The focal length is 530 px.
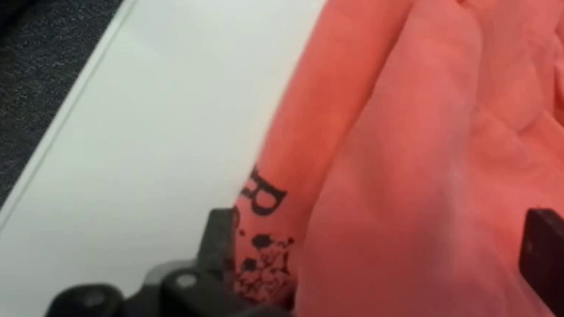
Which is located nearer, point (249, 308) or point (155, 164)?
point (249, 308)

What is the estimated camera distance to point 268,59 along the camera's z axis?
0.189 m

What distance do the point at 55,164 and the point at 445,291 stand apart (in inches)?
5.17

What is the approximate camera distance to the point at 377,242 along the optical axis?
168 mm

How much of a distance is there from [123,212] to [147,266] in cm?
2.2

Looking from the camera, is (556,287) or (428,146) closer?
(556,287)

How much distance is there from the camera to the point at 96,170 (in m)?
0.176

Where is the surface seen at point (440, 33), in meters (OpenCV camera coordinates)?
(0.052, -0.041, 0.177)

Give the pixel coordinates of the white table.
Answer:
[148,83]

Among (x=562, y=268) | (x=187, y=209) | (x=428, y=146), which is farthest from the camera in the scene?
(x=187, y=209)

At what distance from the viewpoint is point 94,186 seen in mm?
176

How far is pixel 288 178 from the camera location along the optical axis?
0.186 m

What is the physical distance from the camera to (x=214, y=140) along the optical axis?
187 millimetres

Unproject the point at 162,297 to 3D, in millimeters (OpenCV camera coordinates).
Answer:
(-25, 29, 111)

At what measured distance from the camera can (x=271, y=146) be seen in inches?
7.36

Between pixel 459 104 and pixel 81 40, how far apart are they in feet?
2.558

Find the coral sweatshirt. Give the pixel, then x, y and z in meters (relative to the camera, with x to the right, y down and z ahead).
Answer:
(444,104), at (0.052, -0.017, 0.171)

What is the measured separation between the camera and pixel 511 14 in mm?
192

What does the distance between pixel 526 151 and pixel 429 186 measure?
5.9 cm
